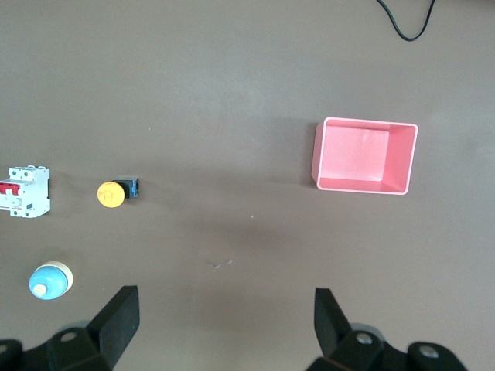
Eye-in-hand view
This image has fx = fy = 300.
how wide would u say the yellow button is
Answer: about 1.5in
